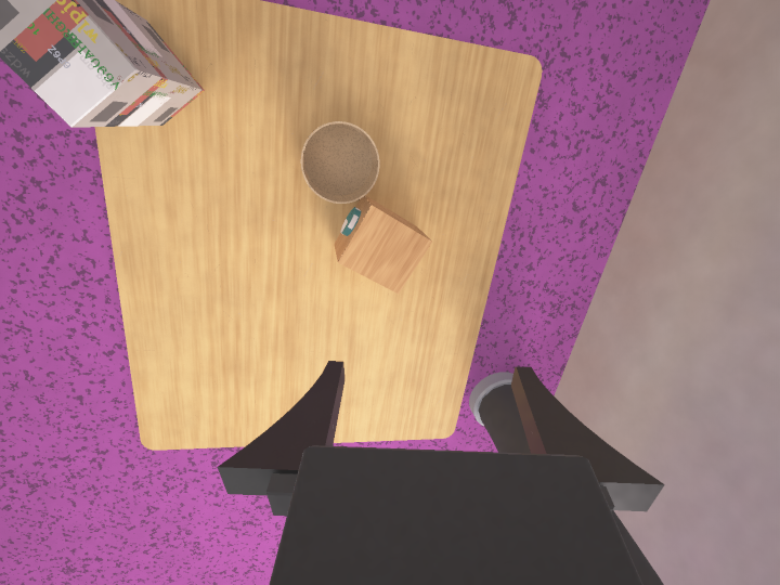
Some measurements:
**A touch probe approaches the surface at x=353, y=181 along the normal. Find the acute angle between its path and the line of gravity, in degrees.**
~0°

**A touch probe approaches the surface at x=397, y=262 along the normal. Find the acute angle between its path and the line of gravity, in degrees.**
~0°

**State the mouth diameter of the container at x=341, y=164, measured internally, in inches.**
~3 inches

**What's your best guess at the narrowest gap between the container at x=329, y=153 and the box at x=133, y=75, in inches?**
~4 inches

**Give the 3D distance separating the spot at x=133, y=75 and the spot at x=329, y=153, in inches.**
~8 inches

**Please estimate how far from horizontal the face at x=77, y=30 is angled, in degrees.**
~0°

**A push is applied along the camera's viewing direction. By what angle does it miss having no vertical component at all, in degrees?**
~64°

